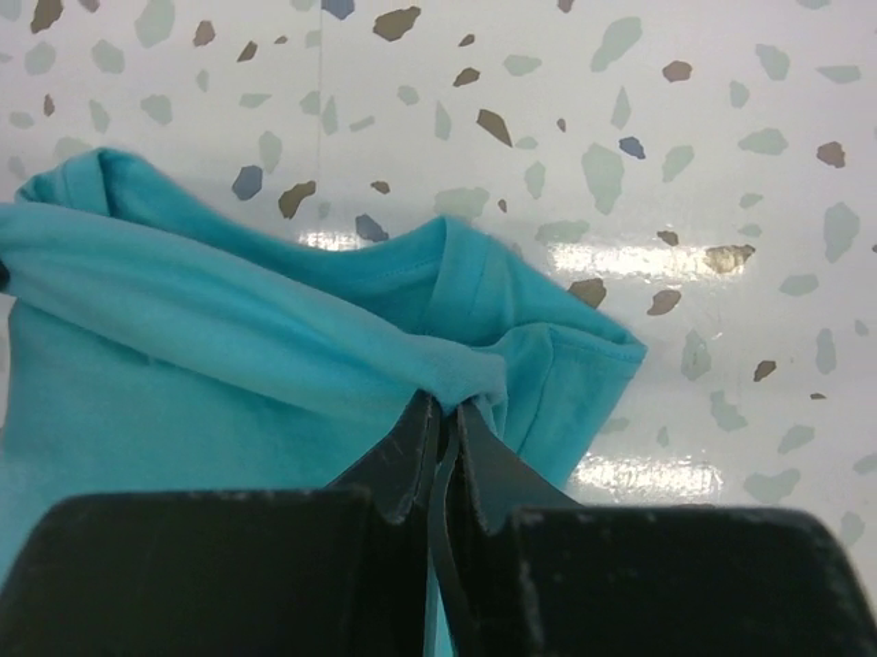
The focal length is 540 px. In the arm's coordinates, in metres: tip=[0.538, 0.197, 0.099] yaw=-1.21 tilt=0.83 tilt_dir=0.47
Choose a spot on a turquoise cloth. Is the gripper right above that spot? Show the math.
Turquoise cloth: pixel (196, 349)
Where the gripper would land: (468, 368)
Error right in the image ≈ -0.089 m
Error up in the image ≈ 0.012 m
Image right, in the arm's axes = (cos(yaw), sin(yaw)) = (cos(-1.21), sin(-1.21)) = (0.353, -0.936)
Image up, in the arm's axes = (-sin(yaw), cos(yaw)) = (0.936, 0.353)
Move = error right × image right + error up × image up = -0.089 × (0.353, -0.936) + 0.012 × (0.936, 0.353) = (-0.020, 0.088) m
Target = tip + move = (0.538, 0.197) + (-0.020, 0.088) = (0.518, 0.285) m
Length of the move = √((-0.020)² + 0.088²) = 0.090 m
Lined up (within 0.02 m)? 0.090 ≥ 0.02, so no
